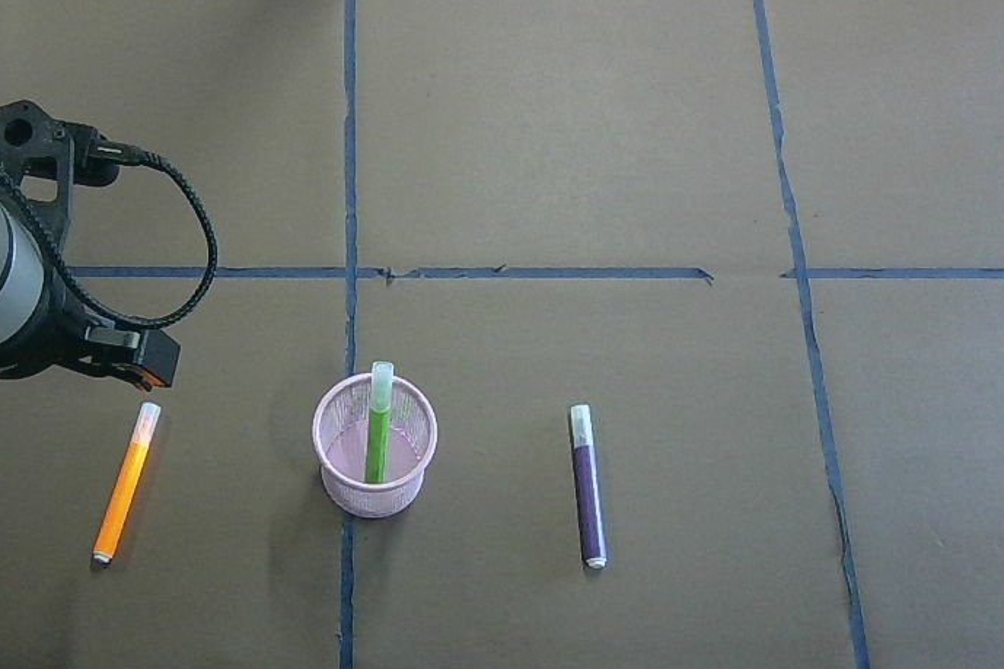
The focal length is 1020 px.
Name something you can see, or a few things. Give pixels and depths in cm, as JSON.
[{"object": "purple highlighter pen", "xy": [582, 417], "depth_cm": 85.3}]
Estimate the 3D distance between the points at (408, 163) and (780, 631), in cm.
50.9
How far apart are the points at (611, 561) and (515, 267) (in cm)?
26.7
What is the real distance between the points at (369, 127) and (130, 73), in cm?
23.8
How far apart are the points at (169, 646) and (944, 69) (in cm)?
89.3
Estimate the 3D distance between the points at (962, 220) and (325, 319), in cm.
58.5
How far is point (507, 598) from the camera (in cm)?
79.8
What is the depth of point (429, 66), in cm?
98.0
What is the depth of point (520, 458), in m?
0.838
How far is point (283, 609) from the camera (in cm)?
79.3
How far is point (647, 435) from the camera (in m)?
0.852
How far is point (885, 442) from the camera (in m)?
0.848
